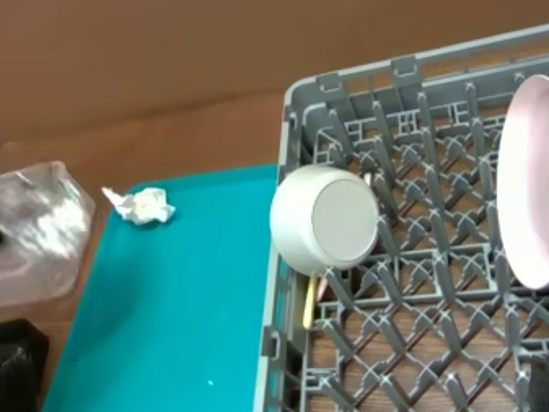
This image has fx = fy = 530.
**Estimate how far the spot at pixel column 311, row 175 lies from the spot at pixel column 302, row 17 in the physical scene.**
About 11.6 inches

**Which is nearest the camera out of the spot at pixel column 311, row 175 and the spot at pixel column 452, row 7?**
The spot at pixel column 311, row 175

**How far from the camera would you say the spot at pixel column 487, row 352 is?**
About 19.8 inches

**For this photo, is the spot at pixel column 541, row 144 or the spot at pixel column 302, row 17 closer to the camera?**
The spot at pixel column 541, row 144

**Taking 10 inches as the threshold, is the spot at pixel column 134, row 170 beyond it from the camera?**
Yes

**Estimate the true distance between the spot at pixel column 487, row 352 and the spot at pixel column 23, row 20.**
About 30.6 inches

